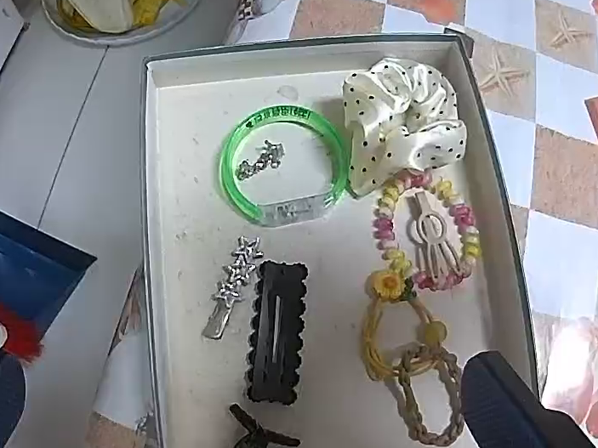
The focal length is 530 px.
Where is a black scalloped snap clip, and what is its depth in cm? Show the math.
Pixel: (279, 303)
Endpoints: (270, 401), (282, 264)
Size in the image = sqrt((282 - 270)**2 + (401 - 264)**2) = 138 px
Physical size ~ 7.9 cm
Depth = focal length * physical size / size in the image = 530 * 7.9 / 138 = 30.3 cm
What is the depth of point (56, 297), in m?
0.871
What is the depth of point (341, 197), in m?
0.317
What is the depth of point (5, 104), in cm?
100.8
